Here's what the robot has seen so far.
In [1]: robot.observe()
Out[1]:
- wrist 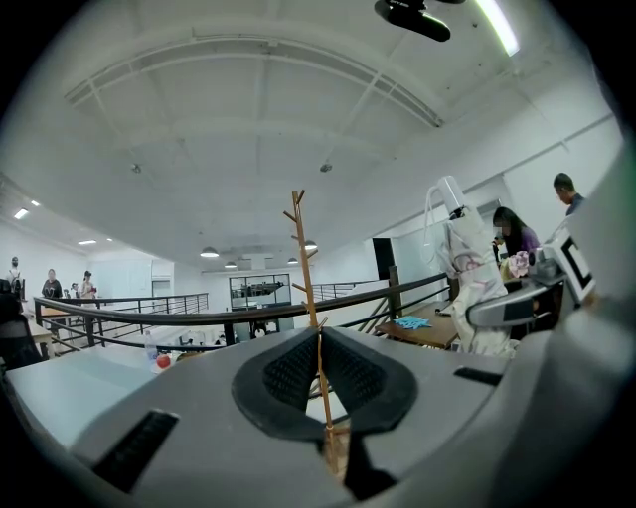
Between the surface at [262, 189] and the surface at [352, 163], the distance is 7.5 feet.
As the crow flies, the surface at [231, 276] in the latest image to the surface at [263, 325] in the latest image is 9.4 feet.
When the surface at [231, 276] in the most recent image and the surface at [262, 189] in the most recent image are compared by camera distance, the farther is the surface at [231, 276] in the most recent image.
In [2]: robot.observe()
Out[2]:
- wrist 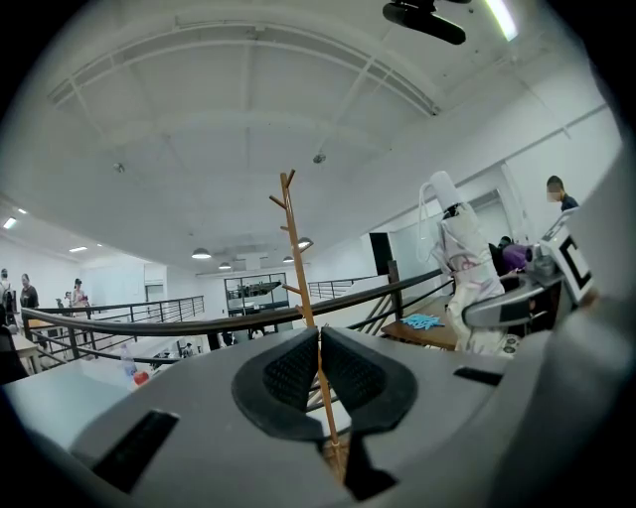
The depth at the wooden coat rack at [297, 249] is 2.1 feet.
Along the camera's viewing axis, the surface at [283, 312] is 2.9 feet out.
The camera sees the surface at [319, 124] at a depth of 7.0 feet.
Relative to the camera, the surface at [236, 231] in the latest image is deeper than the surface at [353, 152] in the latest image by 6.5 feet.
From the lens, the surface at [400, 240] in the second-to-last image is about 16.7 feet away.
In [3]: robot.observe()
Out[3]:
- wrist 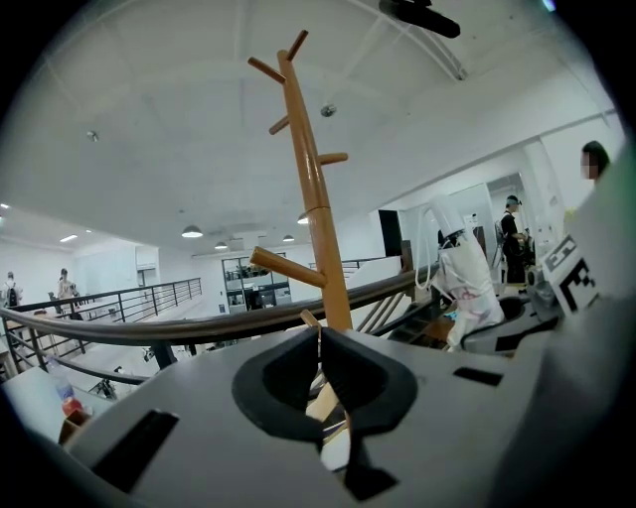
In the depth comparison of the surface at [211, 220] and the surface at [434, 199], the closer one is the surface at [434, 199].
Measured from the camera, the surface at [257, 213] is 16.9 feet away.
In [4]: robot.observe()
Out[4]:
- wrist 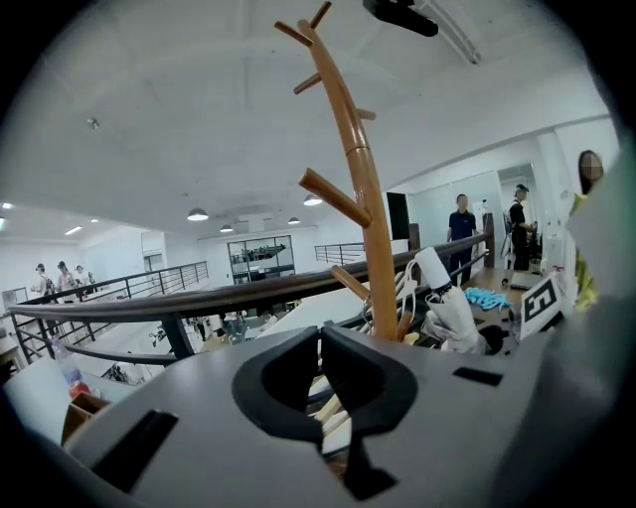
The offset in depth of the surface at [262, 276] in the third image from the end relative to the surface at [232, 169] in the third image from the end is 14.5 feet.
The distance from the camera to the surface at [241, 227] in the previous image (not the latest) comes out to 18.8 feet.
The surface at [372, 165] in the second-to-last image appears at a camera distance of 10.2 feet.
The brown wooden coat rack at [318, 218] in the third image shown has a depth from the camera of 0.6 feet.
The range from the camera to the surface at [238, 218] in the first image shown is 14.2 feet.
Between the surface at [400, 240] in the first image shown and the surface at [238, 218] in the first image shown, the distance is 18.5 feet.
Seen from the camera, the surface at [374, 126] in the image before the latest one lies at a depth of 8.0 feet.
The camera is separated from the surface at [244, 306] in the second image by 20.8 feet.
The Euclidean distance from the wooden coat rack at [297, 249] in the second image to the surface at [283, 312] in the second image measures 1.5 feet.
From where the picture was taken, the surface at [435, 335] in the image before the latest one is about 1.9 feet away.
